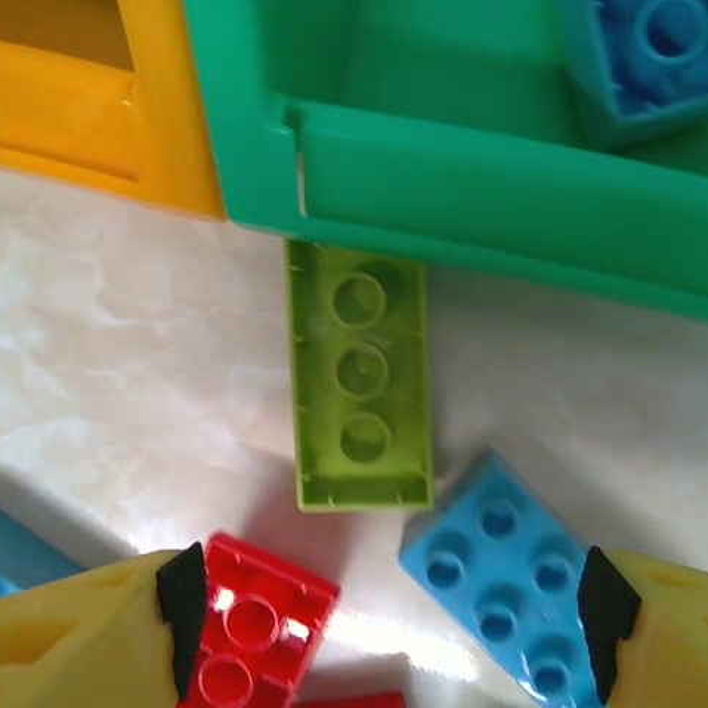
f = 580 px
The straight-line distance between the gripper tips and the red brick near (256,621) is 2.2 inches.
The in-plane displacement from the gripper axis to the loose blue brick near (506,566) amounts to 1.0 inches right and 1.0 inches down.
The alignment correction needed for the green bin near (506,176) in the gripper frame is 0.8 inches right and 2.3 inches up.
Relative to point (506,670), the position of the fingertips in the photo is higher.
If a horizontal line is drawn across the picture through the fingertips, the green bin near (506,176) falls above it.
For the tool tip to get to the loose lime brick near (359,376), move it 0.3 inches left, 0.3 inches up and 2.1 inches forward.
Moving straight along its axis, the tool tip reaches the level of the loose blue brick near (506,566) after 1.1 inches.
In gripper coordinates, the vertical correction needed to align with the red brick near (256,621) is 1.5 inches down.
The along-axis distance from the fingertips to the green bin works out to 1.2 inches.
